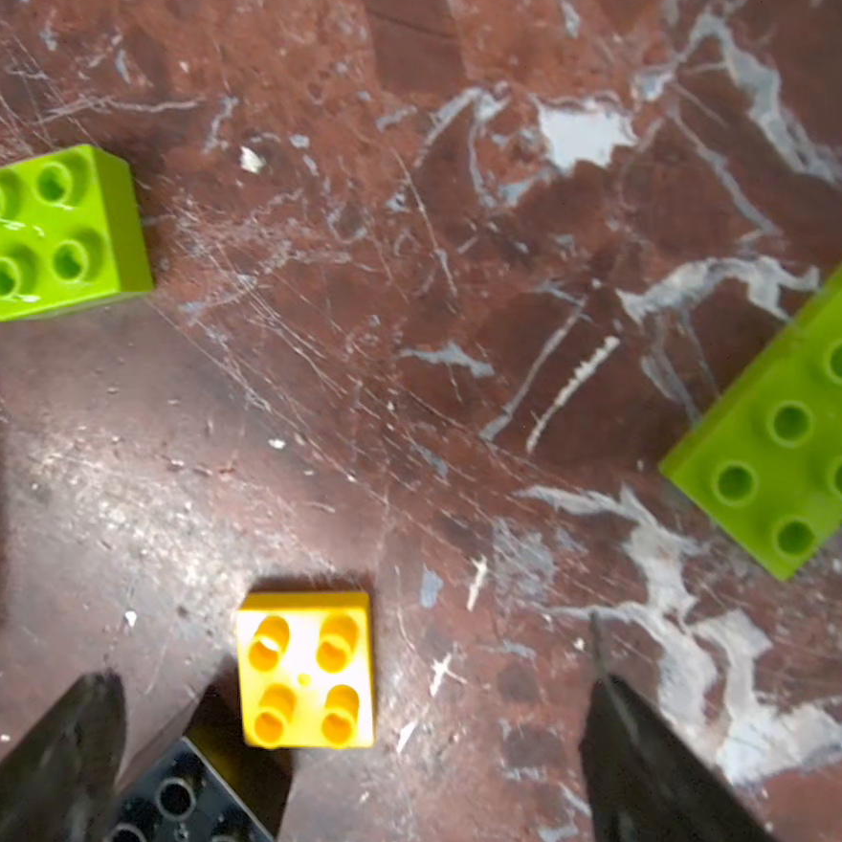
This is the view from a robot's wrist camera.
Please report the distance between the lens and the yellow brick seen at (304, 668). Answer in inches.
6.1 inches
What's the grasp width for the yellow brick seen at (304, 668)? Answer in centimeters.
3.3 centimeters
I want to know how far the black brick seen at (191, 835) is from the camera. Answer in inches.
5.9 inches
